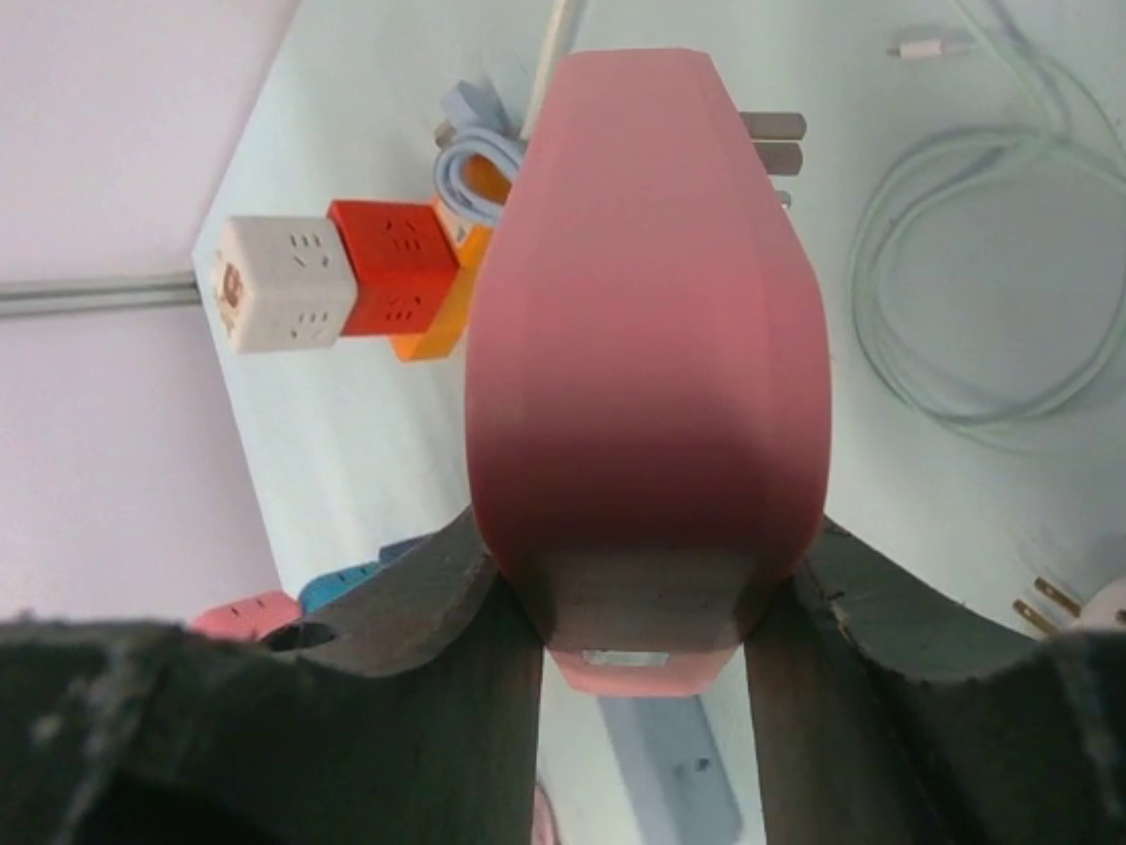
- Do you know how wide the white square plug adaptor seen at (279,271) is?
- about 7.3 cm
